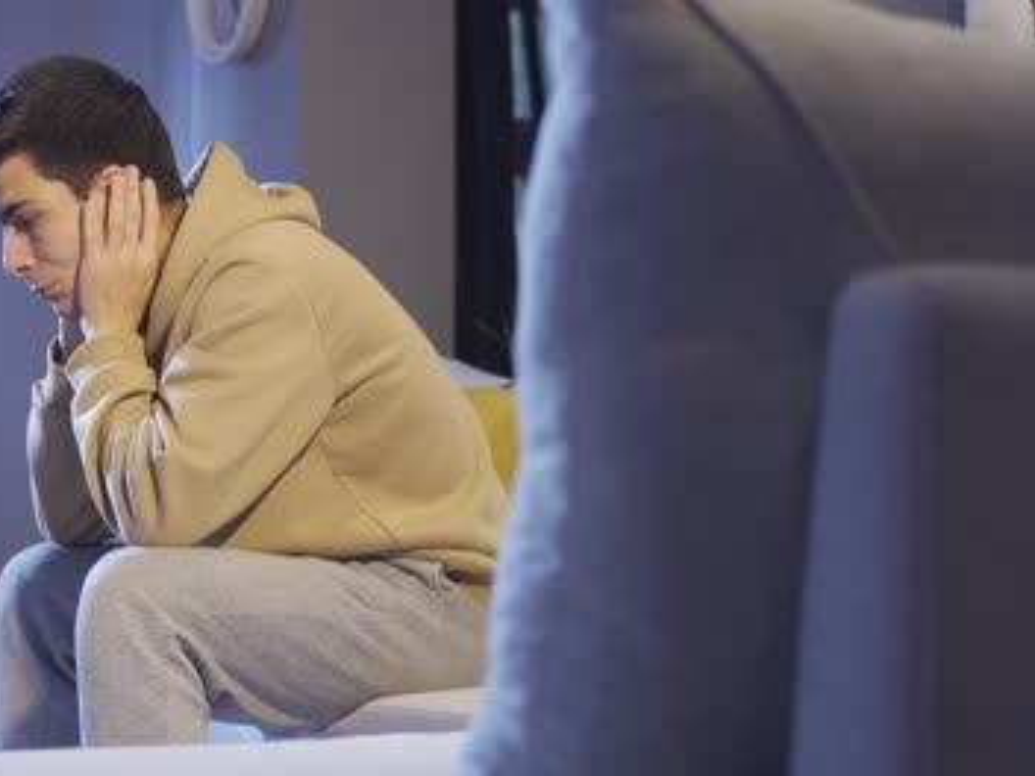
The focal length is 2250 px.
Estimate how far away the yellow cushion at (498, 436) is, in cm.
294.7
